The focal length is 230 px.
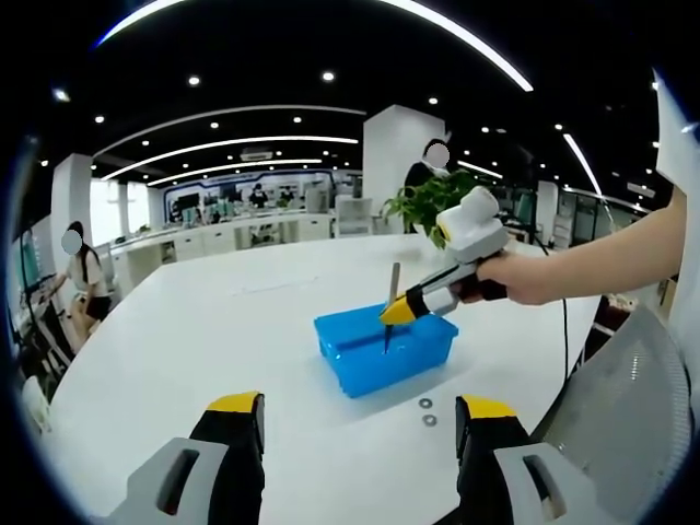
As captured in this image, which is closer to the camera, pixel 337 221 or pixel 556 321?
pixel 556 321

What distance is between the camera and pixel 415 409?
0.230 meters

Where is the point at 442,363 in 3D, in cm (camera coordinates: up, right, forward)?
(-11.3, 11.5, 30.5)

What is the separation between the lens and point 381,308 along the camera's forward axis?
0.362 m

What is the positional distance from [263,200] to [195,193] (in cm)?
181.2

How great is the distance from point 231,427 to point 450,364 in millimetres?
299

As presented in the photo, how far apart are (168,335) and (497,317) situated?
2.209 ft

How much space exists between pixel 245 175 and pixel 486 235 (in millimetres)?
5605

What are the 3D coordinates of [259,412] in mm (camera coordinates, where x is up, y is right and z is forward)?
(-59, -48, 88)

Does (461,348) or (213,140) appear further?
(213,140)

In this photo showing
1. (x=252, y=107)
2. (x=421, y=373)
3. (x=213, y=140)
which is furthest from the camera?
(x=213, y=140)

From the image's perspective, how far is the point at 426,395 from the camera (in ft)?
0.820

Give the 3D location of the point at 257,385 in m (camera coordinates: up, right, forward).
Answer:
(-0.129, -0.135, 0.256)

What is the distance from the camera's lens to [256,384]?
0.844ft

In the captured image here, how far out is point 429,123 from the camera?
2.942 metres

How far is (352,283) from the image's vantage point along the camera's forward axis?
601 mm

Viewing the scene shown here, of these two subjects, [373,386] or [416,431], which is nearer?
[416,431]

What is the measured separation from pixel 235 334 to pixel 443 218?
14.89 inches

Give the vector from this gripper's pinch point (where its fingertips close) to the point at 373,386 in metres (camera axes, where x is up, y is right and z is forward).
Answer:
(-0.061, 0.010, 0.138)

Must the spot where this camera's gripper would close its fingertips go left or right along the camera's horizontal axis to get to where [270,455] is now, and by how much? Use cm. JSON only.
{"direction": "left", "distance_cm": 9.2}

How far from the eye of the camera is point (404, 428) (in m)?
0.207

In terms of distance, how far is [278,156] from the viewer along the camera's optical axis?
4.437 meters

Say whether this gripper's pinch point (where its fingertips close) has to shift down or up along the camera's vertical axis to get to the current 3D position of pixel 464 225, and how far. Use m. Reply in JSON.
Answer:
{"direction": "up", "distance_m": 0.124}

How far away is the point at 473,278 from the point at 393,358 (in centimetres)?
12.7

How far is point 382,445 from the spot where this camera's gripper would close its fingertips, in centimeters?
12.3

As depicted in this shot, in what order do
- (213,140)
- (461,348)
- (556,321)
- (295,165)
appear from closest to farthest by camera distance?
(461,348)
(556,321)
(213,140)
(295,165)

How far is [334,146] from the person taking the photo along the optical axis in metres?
4.608
